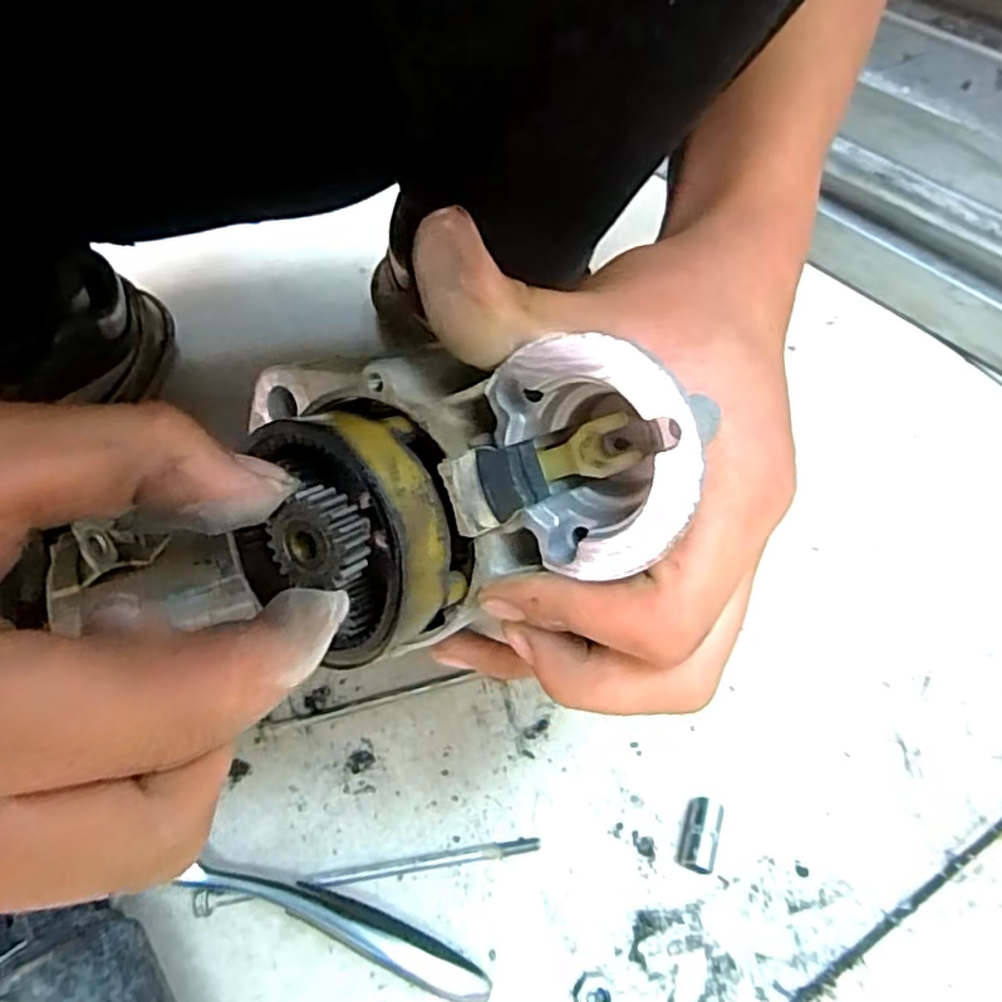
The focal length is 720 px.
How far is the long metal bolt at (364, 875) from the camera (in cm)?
26.8
